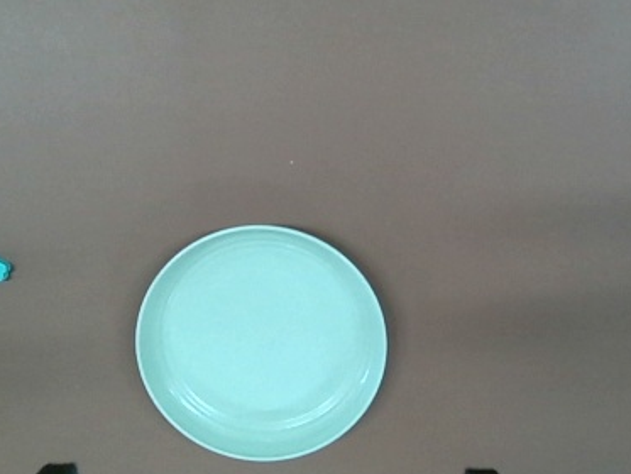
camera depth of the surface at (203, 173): 511 millimetres.
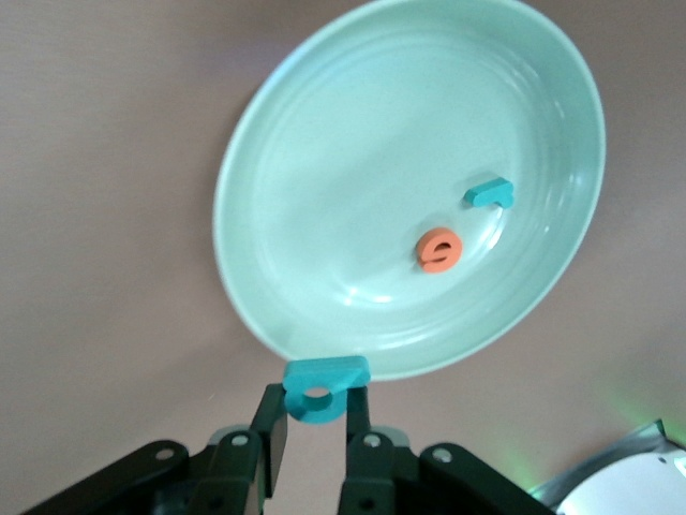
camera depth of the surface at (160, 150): 180 millimetres.
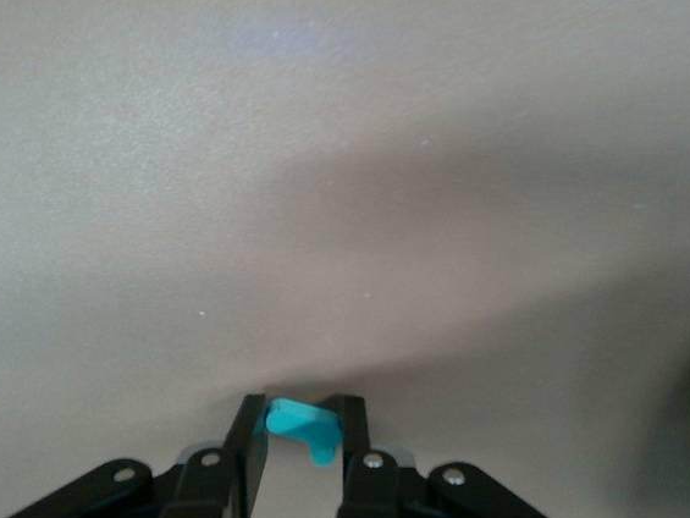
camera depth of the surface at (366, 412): 162 millimetres.
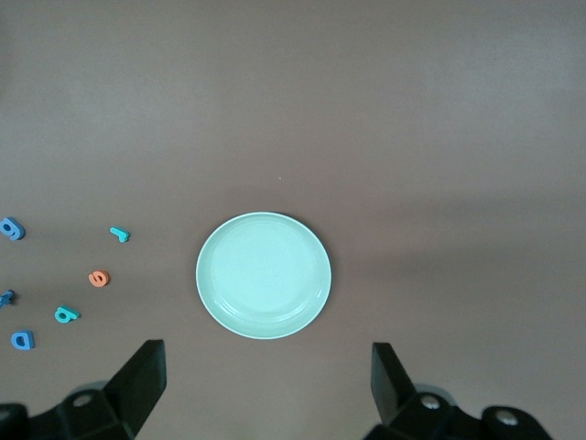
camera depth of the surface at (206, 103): 489 millimetres.
